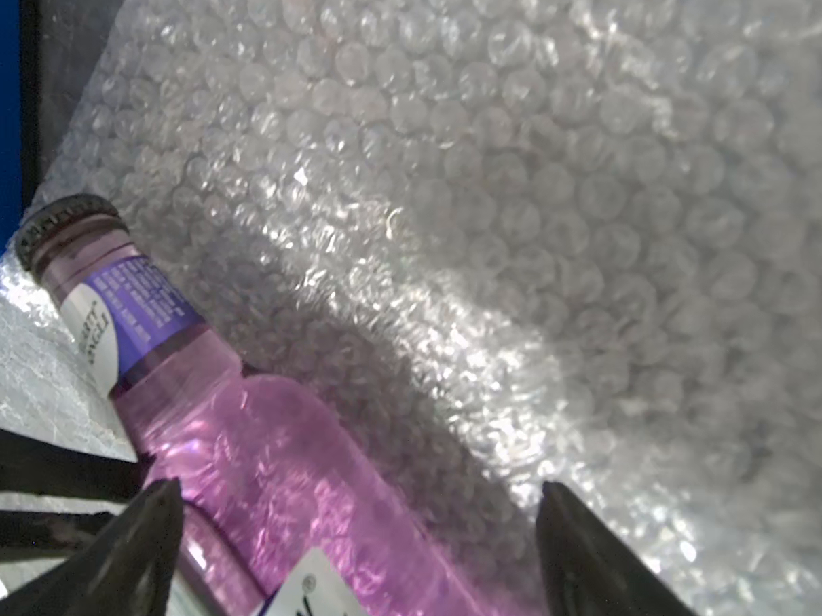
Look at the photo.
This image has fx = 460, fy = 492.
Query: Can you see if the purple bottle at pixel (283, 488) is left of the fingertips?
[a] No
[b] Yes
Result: b
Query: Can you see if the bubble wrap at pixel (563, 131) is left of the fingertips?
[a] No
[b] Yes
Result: a
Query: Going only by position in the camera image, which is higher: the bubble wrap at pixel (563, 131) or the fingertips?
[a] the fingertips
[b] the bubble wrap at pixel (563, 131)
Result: b
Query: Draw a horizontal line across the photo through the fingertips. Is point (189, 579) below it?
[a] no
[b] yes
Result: b
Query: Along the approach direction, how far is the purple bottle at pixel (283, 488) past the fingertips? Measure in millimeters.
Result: 13 millimeters
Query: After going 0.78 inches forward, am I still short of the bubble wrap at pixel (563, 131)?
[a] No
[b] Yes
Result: b
